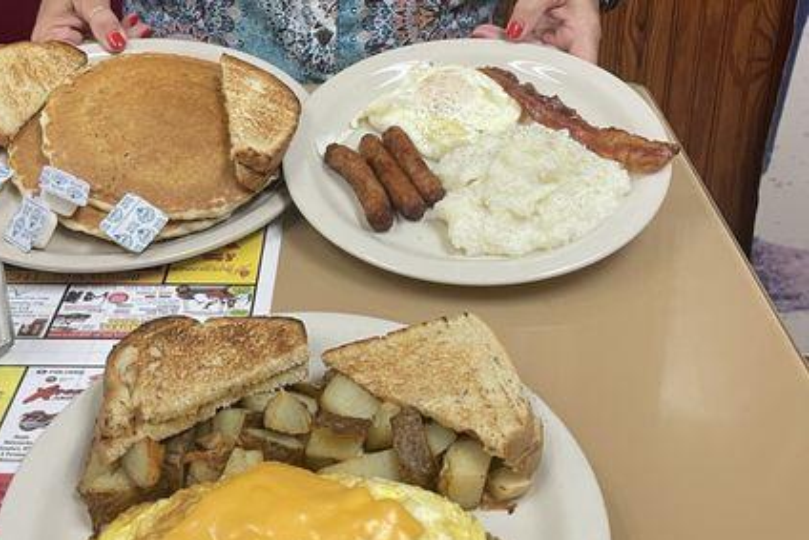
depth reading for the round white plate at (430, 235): 103.6 centimeters
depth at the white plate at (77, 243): 104.4 centimeters
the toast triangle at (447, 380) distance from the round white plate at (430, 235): 19.5 centimeters
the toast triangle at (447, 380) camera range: 86.2 centimeters
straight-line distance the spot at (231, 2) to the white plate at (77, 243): 30.5 centimeters
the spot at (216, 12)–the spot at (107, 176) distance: 27.7 centimeters
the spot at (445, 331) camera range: 89.4 centimeters
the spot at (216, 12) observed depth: 127.2 centimeters
